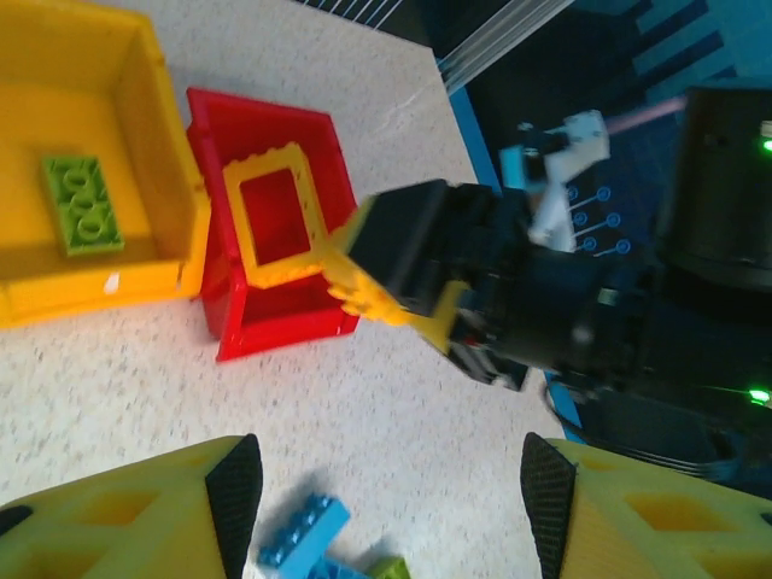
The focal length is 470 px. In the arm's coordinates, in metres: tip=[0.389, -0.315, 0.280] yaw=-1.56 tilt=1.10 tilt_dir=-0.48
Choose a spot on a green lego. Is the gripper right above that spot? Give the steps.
Green lego: at (81, 205)
Going straight down, the gripper lands at: (91, 486)
Gap right in the image ≈ -0.050 m
Gap up in the image ≈ 0.165 m
Image right, in the arm's axes = (cos(yaw), sin(yaw)) = (cos(-1.56), sin(-1.56)) = (0.011, -1.000)
Image up, in the arm's axes = (-sin(yaw), cos(yaw)) = (1.000, 0.011)
Move = gap right × image right + gap up × image up = -0.050 × (0.011, -1.000) + 0.165 × (1.000, 0.011) = (0.164, 0.052) m
Goal = tip + move = (0.389, -0.315) + (0.164, 0.052) = (0.553, -0.263) m
Length of the move = √(0.164² + 0.052²) = 0.172 m
Lined up (within 0.02 m)? 0.172 ≥ 0.02, so no
